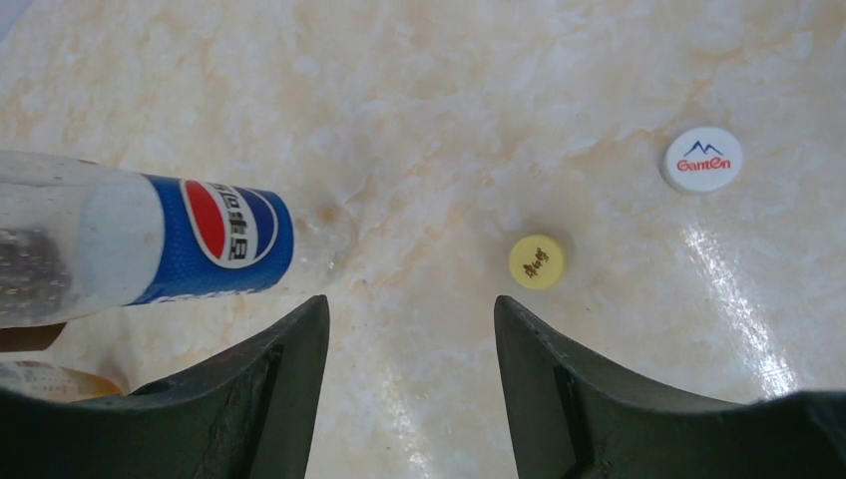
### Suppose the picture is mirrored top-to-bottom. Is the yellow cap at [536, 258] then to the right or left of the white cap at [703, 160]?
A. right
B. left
B

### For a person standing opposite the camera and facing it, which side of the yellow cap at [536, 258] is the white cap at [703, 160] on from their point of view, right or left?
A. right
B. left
B

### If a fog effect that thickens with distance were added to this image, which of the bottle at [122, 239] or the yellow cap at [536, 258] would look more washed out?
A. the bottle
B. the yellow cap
B

